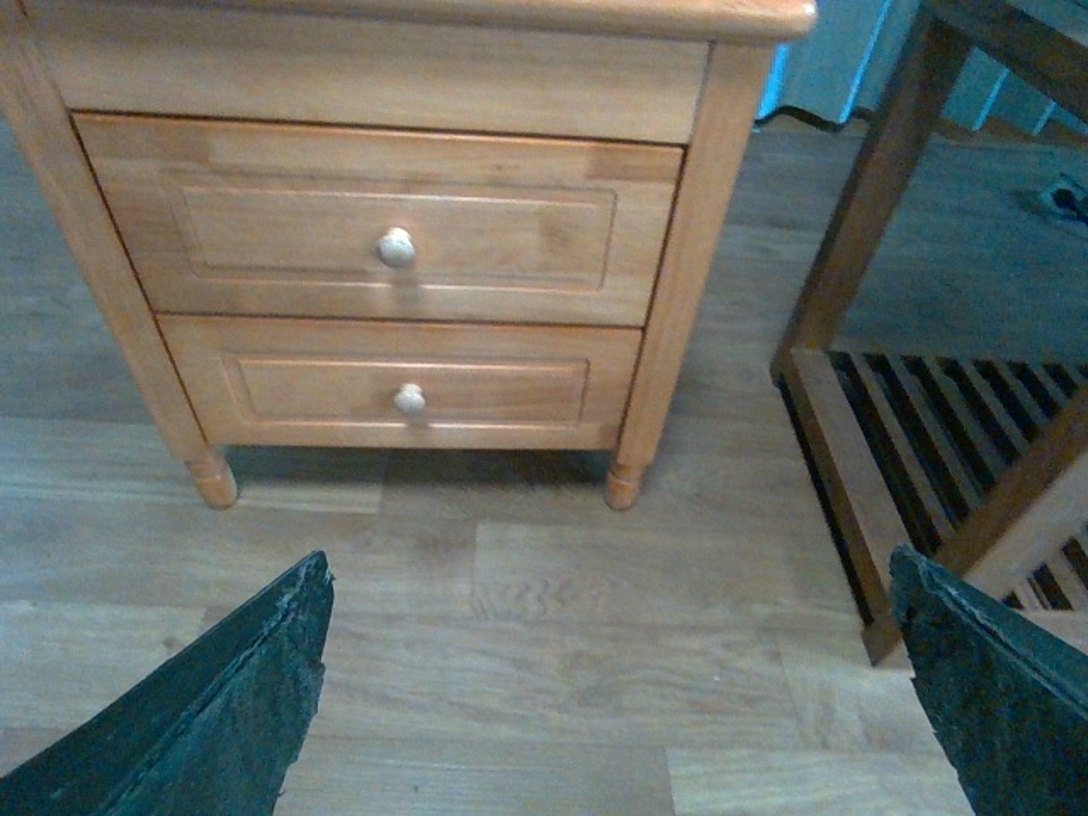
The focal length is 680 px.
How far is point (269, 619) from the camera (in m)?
0.080
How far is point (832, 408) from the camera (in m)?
0.764
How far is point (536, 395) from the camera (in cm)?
58.2
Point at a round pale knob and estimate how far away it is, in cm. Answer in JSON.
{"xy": [395, 245], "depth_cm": 44.3}
